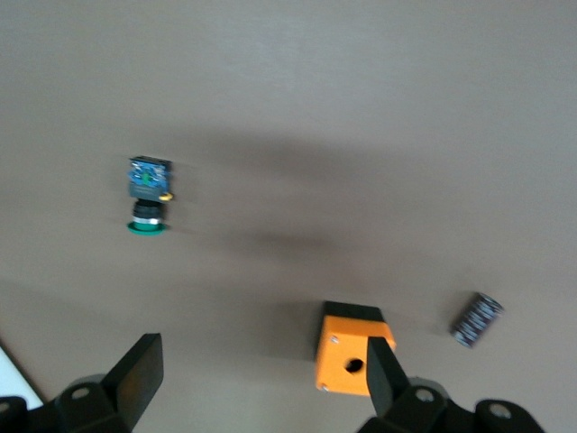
<question>How much distance separates the camera from the button at (147, 194), in millimetres?</question>
<answer>351mm</answer>
<question>What depth does the camera see the orange cube at (353, 359) at, in millimetres?</question>
<answer>386mm</answer>
<question>Depth estimate for the spot at pixel (354, 156), please. Measure in millimetres.</question>
<answer>365mm</answer>
